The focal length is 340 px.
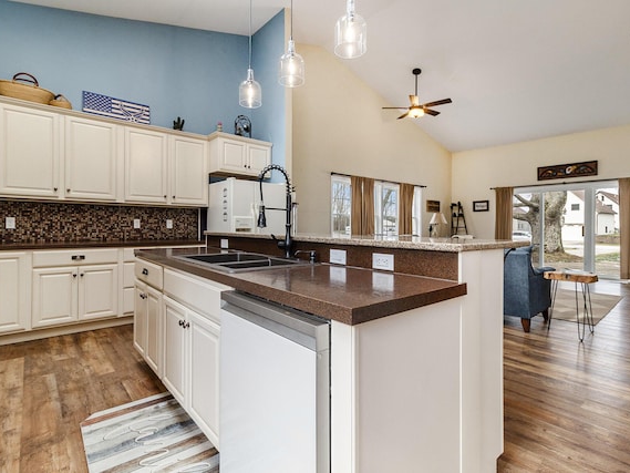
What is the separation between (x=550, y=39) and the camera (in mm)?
4985

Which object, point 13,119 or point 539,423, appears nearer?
point 539,423

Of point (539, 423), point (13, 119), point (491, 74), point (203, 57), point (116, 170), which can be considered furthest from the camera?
point (491, 74)

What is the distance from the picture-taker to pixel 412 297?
104 cm

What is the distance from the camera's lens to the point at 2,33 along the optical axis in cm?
336

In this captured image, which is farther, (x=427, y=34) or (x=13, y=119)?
(x=427, y=34)

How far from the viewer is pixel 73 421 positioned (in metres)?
1.87

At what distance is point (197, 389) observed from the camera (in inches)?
64.2

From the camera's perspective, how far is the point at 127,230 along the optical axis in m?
4.12

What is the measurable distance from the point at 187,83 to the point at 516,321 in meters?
5.08

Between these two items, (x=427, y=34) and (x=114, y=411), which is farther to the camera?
(x=427, y=34)

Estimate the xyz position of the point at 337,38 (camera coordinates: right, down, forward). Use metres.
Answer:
(0.14, -1.25, 2.17)

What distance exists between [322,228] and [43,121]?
408 centimetres

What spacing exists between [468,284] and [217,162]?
363 cm

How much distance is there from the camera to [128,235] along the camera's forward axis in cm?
412

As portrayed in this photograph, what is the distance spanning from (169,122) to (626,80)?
23.0 feet

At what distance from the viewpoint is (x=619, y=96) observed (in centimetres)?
604

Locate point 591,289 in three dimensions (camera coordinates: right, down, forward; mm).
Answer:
(4766, 917, 6052)

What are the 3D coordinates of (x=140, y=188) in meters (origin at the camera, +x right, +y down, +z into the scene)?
(-2.00, -0.54, 3.89)

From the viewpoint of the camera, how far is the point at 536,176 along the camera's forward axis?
790cm

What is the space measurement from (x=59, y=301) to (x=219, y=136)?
2.46 meters

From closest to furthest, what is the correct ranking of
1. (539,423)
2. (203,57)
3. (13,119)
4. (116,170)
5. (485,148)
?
(539,423), (13,119), (116,170), (203,57), (485,148)

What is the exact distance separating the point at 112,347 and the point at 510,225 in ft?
27.5
